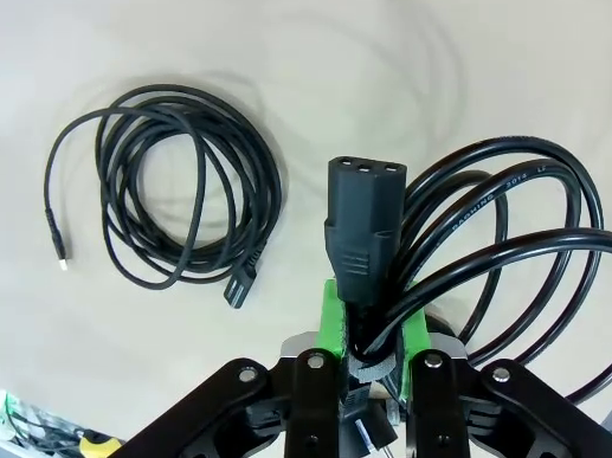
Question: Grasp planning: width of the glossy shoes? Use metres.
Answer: glossy shoes not found

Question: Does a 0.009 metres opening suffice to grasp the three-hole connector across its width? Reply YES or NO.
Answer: NO

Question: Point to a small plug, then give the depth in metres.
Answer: x=240, y=286, 0.291 metres

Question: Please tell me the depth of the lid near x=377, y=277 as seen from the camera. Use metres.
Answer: can't see any lid

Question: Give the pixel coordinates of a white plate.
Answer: no white plate visible

